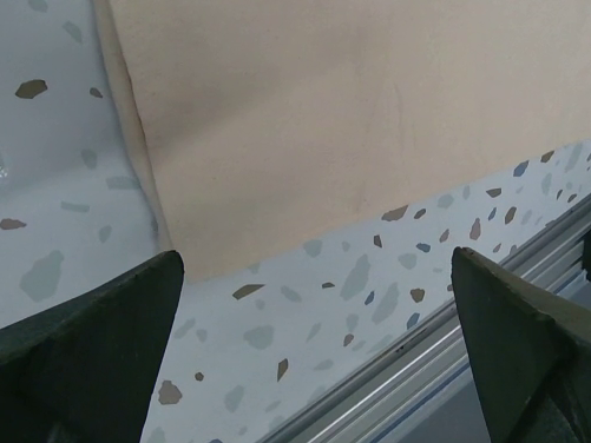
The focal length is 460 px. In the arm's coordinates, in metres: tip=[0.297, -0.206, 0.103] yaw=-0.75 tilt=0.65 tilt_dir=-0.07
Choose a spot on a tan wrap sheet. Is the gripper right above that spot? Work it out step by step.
Tan wrap sheet: pixel (343, 55)
Where the gripper would land: (229, 161)
Offset right in the picture ≈ 0.062 m
Offset up in the picture ≈ 0.043 m
Picture right, in the arm's axes = (cos(yaw), sin(yaw)) = (cos(-0.75), sin(-0.75)) = (0.732, -0.682)
Picture up, in the arm's axes = (-sin(yaw), cos(yaw)) = (0.682, 0.732)
Move = offset right × picture right + offset up × picture up = 0.062 × (0.732, -0.682) + 0.043 × (0.682, 0.732) = (0.075, -0.011) m
Target = tip + move = (0.297, -0.206) + (0.075, -0.011) = (0.372, -0.217) m
Distance to move = √(0.075² + (-0.011)²) = 0.076 m
Lined up (within 0.02 m)? 0.076 ≥ 0.02, so no
